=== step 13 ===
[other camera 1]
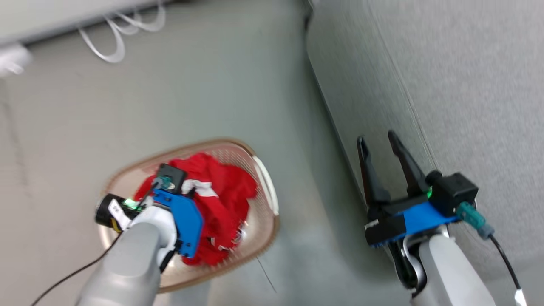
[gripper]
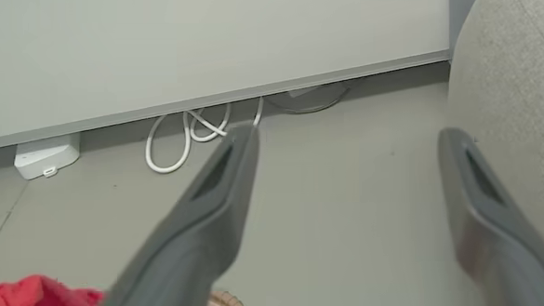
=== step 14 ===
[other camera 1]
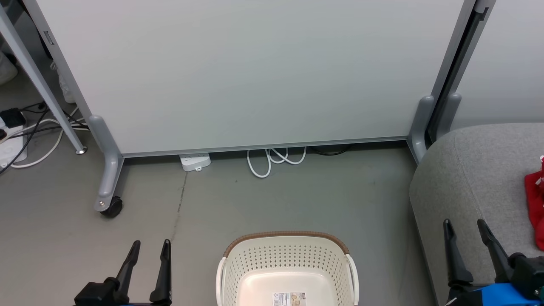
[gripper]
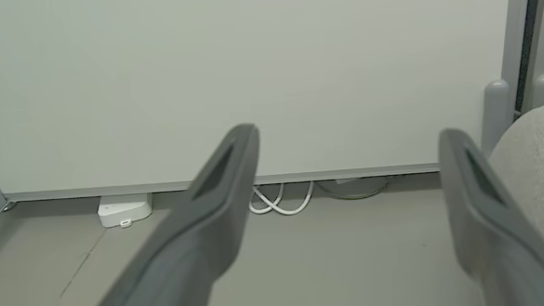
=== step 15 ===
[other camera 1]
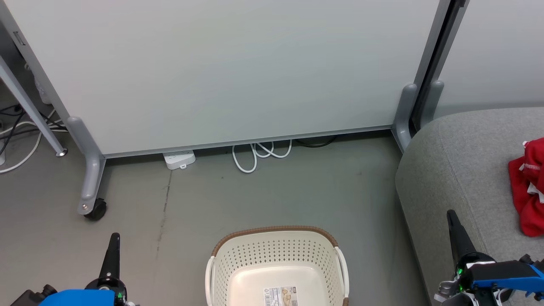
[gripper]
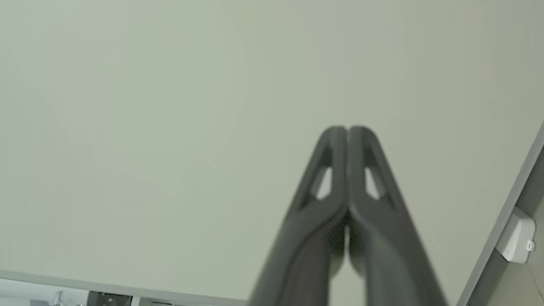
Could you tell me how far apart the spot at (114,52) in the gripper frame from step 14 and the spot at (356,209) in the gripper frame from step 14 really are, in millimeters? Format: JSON {"result_mm": 490}
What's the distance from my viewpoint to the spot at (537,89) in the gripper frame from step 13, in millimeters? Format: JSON {"result_mm": 239}
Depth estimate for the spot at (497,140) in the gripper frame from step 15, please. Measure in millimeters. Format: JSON {"result_mm": 710}
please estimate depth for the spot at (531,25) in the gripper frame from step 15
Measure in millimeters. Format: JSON {"result_mm": 602}
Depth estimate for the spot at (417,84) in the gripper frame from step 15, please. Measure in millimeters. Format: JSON {"result_mm": 670}
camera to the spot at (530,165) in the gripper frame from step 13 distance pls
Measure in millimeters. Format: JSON {"result_mm": 235}
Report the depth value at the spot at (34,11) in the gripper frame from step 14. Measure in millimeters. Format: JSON {"result_mm": 724}
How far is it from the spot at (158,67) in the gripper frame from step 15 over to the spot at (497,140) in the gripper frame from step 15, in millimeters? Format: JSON {"result_mm": 549}
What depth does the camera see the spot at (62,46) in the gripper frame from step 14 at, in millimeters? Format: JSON {"result_mm": 751}
